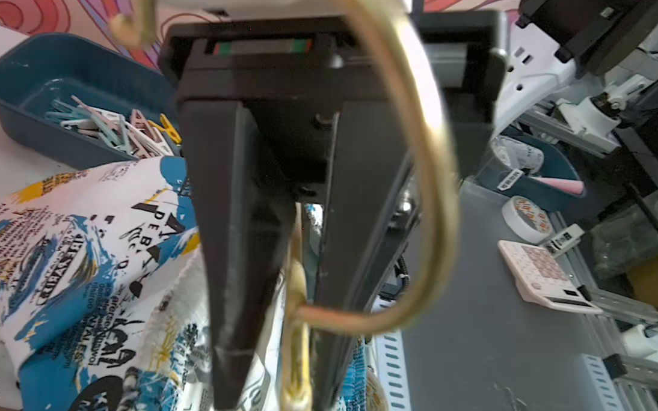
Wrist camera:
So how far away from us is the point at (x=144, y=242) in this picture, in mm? 258
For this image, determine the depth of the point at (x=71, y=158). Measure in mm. 453
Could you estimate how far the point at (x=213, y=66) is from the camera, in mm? 122
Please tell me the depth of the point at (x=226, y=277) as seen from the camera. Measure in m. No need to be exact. 0.11
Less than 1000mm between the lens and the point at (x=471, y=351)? yes
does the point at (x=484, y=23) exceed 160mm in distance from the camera no
